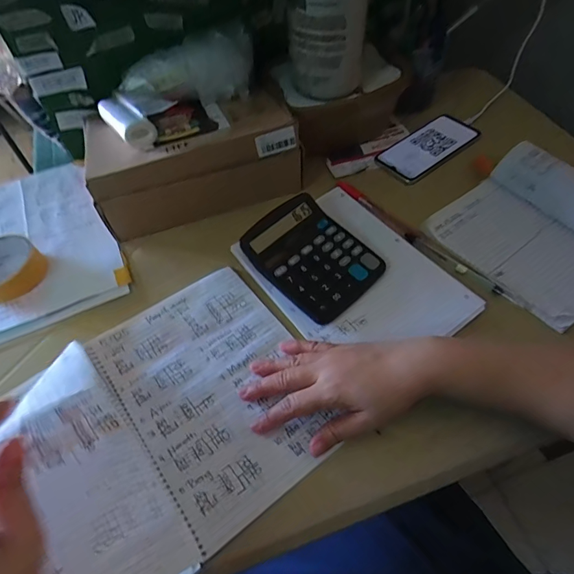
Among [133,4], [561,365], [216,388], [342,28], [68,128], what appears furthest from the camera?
[68,128]

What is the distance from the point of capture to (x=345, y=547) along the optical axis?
46.3cm

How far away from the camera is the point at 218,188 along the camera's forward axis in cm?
53.9

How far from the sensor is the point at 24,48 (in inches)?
20.31

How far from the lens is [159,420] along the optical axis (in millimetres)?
401

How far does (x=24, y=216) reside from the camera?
57.6 cm

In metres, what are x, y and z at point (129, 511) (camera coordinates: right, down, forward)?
(-0.123, 0.176, 0.321)

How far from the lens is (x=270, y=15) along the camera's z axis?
579 millimetres

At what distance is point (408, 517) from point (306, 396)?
22.6cm

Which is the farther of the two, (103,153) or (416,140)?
(416,140)

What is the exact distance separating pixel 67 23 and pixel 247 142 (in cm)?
26.9

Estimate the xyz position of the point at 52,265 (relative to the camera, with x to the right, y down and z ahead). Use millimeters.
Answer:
(-293, -27, 513)

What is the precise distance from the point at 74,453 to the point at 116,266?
237mm

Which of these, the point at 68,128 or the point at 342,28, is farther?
the point at 68,128

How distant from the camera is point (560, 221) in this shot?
50.8cm

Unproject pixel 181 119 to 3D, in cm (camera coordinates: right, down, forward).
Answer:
(-14.1, -22.5, 55.0)

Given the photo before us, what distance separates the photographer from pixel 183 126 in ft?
1.752

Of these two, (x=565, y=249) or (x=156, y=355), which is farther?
(x=565, y=249)

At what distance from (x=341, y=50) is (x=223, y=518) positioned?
51.4cm

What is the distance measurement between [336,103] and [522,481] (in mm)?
901

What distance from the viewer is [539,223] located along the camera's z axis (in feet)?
1.724

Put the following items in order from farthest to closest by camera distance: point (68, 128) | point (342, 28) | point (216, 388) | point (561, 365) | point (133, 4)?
1. point (68, 128)
2. point (133, 4)
3. point (342, 28)
4. point (216, 388)
5. point (561, 365)

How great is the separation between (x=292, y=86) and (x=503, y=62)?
2.274 ft
